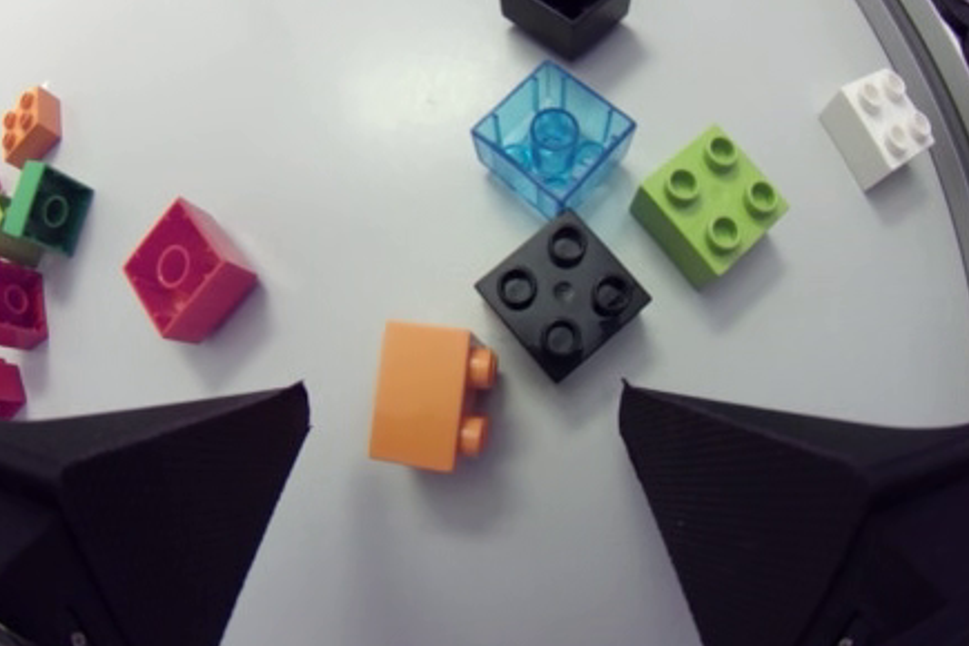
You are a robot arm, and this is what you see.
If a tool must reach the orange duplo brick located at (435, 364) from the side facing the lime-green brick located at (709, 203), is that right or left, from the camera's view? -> Right.
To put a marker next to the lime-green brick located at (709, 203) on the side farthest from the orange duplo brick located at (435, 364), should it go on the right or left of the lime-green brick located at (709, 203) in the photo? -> Right.
